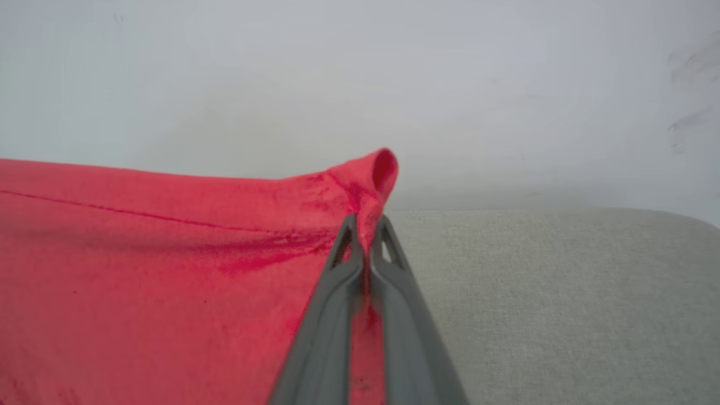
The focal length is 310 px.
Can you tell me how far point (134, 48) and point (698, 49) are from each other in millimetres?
740

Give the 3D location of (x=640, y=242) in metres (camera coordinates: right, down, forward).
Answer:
(0.291, 0.041, 0.305)

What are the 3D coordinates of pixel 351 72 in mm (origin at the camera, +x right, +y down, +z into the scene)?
(-11, -179, 421)

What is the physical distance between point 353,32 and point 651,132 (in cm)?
43.8

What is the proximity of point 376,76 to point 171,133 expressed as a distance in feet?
1.231

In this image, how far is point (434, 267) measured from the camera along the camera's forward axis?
0.313 meters

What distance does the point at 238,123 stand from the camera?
1.646 ft

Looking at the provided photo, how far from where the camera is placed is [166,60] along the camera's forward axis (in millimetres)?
444

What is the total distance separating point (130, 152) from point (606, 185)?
33.48 inches

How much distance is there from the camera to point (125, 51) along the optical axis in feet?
1.448

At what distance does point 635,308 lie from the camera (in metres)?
0.251

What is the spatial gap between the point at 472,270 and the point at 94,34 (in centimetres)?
60.1

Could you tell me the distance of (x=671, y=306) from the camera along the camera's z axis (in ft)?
0.815

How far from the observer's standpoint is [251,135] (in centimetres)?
51.4

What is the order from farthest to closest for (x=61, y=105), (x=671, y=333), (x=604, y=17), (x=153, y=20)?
(x=61, y=105) → (x=153, y=20) → (x=604, y=17) → (x=671, y=333)

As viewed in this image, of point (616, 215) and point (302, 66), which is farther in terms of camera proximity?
point (302, 66)

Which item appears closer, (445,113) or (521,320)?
(521,320)

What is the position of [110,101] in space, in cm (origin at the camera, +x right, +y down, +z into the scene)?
(-42.2, -17.1, 50.7)

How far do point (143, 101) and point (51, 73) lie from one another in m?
0.161

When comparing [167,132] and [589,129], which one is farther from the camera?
[167,132]

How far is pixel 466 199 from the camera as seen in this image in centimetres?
55.0

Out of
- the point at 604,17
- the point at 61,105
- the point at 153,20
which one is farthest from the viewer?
the point at 61,105

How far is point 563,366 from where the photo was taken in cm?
22.8
